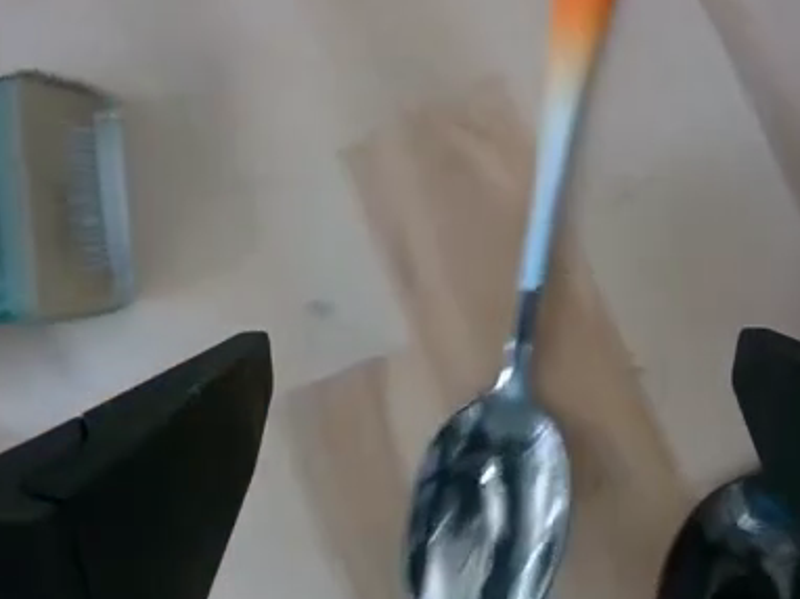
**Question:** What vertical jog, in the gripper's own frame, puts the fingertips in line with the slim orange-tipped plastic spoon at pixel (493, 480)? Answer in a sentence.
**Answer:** It's 0.044 m down.

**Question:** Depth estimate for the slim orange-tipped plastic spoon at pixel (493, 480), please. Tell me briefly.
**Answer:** Maybe 0.147 m.

